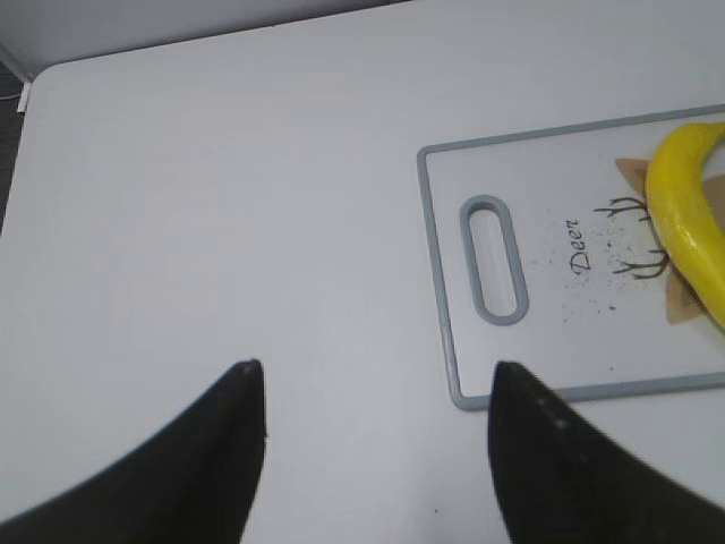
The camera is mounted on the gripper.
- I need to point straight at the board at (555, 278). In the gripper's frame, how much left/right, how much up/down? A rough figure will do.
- 14 cm to the right, 9 cm down
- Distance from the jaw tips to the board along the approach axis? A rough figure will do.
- 29 cm
